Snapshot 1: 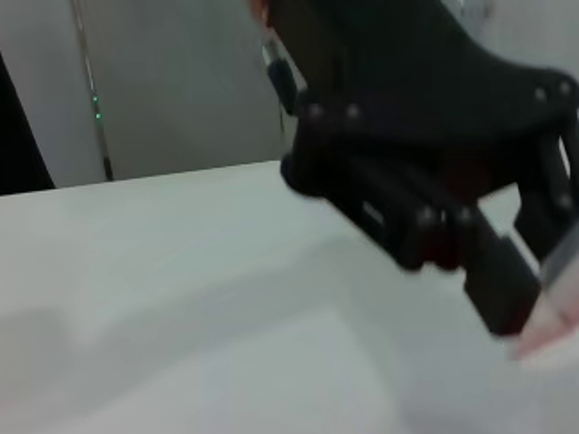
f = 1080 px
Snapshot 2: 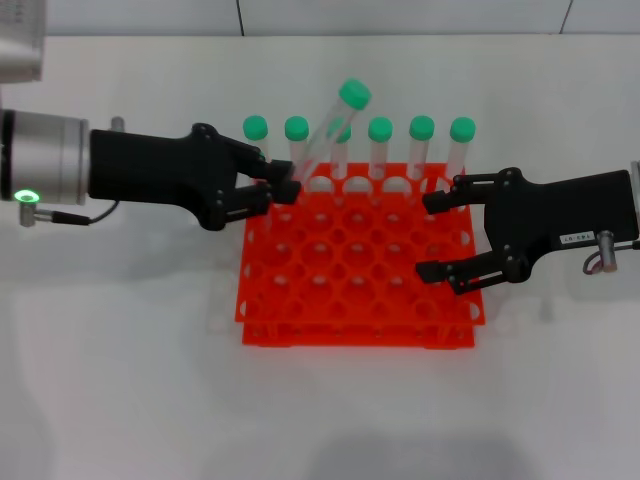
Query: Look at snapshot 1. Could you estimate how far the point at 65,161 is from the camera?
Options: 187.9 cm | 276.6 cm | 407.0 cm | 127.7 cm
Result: 187.9 cm
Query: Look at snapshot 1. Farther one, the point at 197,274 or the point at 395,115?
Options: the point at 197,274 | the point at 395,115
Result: the point at 197,274
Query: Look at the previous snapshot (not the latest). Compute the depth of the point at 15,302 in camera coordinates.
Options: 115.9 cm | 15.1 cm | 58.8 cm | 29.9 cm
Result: 58.8 cm
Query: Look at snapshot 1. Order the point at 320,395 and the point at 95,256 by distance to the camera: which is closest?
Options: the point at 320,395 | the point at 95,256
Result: the point at 320,395
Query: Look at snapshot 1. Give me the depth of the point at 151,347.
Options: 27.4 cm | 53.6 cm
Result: 53.6 cm
